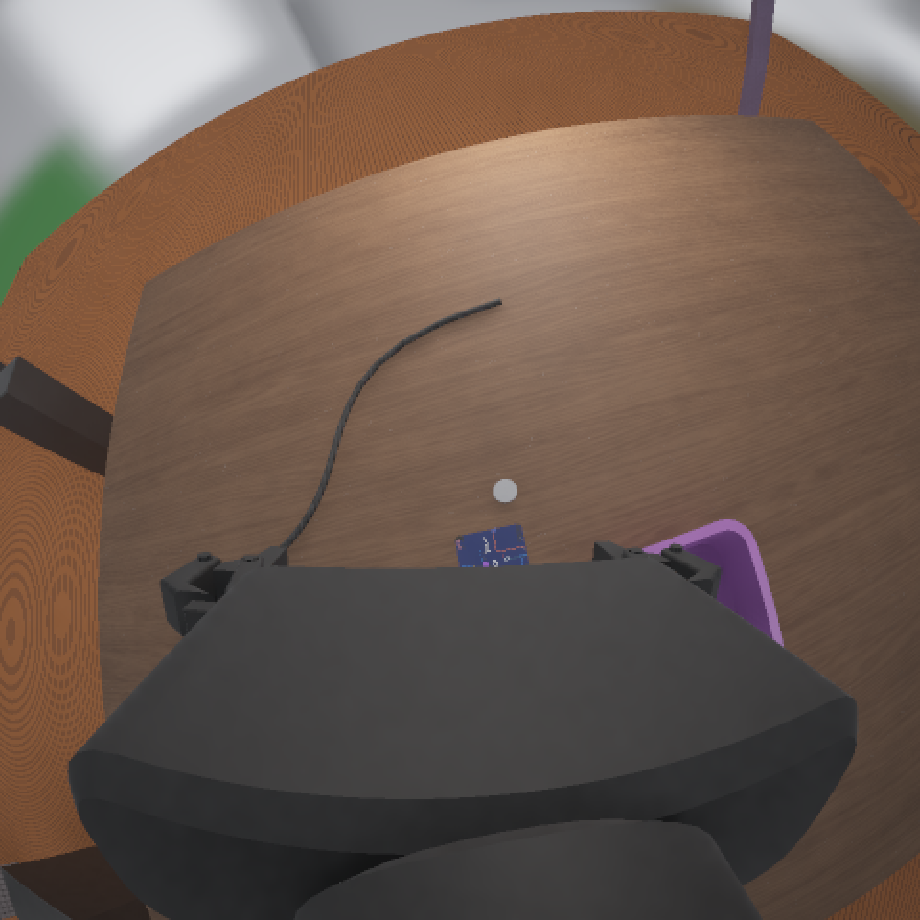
With a tolerance of 3 cm, is the gripper pointed at the coin? (Y/N)
Answer:
N.
Where's point (784, 330) relative to the claw, left or right?
Answer:
right
Looking through the gripper camera, what's the vertical distance between the gripper's aim line and point (784, 330) in cm?
Answer:
14.1 up
how much to move the arm left or right and up or down so it lines up with point (294, 403)
I need it in cm.
Answer:
13.1 to the left / 5.4 up
How far is point (805, 424) beyond where the jaws currently end, along the gripper axis in cm? Just the number.
Answer:
16.1
